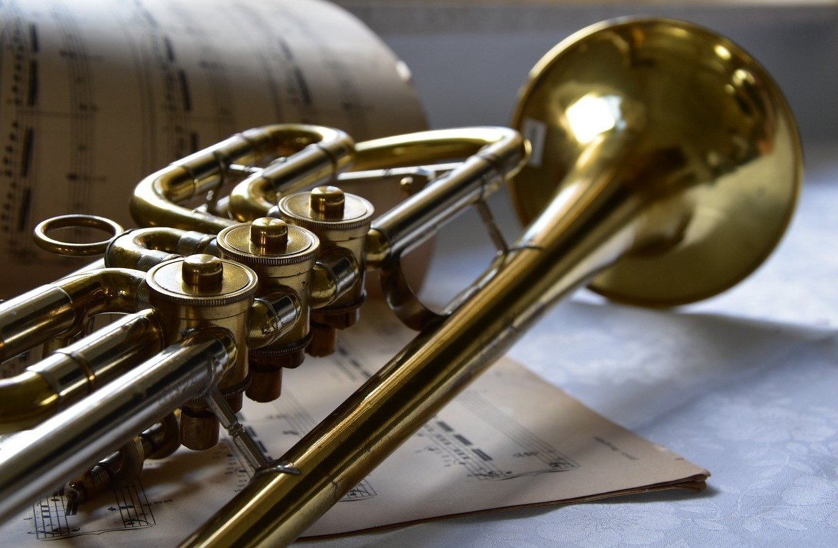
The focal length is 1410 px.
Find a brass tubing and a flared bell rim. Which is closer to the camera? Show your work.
Brass tubing: pixel (218, 164), depth ≈ 44.5 cm
Flared bell rim: pixel (673, 260), depth ≈ 54.9 cm
Depths: 44.5 < 54.9
Closer to the camera: brass tubing
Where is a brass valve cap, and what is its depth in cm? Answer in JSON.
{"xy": [202, 282], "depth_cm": 35.4}
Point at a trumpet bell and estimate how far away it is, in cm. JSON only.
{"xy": [664, 152], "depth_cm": 53.6}
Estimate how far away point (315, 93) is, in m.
0.546
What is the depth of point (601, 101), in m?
0.553
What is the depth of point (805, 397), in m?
0.480
